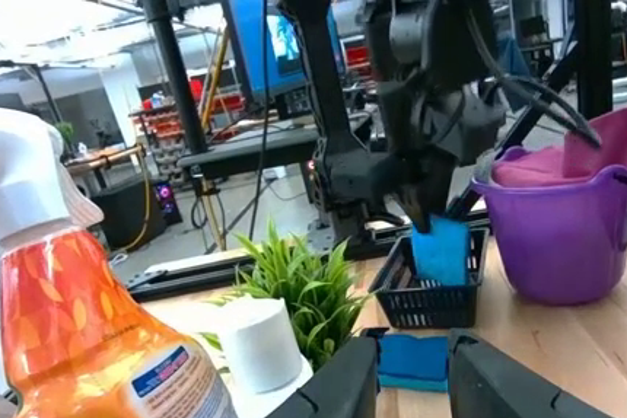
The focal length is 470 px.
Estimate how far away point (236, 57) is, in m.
0.921
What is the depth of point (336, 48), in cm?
60.5
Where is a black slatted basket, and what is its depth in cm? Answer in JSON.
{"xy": [422, 305], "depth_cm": 46.7}
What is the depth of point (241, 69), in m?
0.931
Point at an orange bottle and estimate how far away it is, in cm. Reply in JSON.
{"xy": [114, 379], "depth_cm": 18.1}
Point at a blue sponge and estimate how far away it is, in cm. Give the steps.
Location: (442, 245)
Endpoints: (413, 250), (468, 250)
Span in pixels = 468 - 413 = 55 px
Actual span ≈ 6.0 cm
Depth = focal length × actual span / span in pixels = 470 × 6.0 / 55 = 51.3 cm
